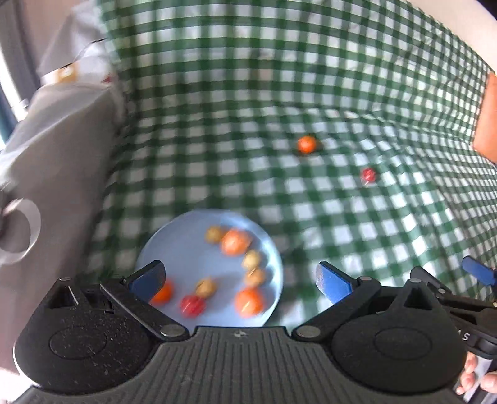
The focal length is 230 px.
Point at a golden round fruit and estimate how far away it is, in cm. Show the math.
Position in the image: (206, 288)
Edges: (198, 281), (212, 295)
Size in pixels = √((212 - 198)² + (295 - 281)²) = 20 px
Actual size ≈ 2.5 cm
Depth = focal length · actual size / size in pixels = 230 · 2.5 / 20 = 28.8 cm
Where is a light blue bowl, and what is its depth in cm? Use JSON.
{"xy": [189, 258], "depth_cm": 31.7}
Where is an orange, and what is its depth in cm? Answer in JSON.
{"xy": [249, 300], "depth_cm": 26.7}
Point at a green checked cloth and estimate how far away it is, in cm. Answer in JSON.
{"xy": [225, 84], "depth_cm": 51.0}
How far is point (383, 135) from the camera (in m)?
0.531
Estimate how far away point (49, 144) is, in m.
0.234
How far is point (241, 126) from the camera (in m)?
0.497
